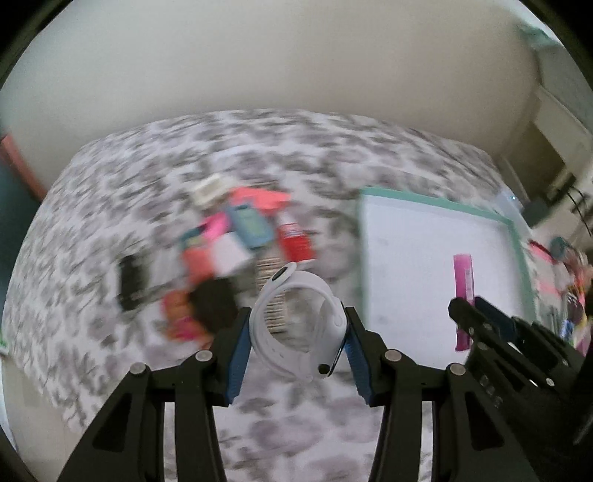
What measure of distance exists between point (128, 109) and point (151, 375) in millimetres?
711

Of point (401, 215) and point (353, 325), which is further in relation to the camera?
point (401, 215)

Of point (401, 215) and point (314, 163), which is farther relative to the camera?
point (314, 163)

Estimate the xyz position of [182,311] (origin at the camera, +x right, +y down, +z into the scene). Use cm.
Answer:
(-11.2, 5.6, 20.2)

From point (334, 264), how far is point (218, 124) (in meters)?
0.38

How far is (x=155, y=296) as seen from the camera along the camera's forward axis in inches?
9.45

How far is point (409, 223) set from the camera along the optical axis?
27.9 cm

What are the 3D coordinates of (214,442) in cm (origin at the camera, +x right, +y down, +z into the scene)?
(-2.2, 5.1, 4.4)

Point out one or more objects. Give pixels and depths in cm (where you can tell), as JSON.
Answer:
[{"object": "teal-rimmed white tray", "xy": [437, 208], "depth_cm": 27.8}, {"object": "white silicone watch band", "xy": [297, 319]}, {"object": "floral-cloth counter", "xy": [148, 178], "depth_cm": 33.7}]

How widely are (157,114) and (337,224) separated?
0.57 m

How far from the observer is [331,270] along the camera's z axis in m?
0.26

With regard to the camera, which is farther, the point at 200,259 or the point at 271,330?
the point at 271,330

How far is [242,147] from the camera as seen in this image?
0.35 meters

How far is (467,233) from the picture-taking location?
27.4cm

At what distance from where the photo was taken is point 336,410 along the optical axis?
186 mm

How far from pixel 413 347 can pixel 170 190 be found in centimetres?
40.5

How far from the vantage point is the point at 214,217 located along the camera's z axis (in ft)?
0.89

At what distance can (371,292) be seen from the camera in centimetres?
24.0
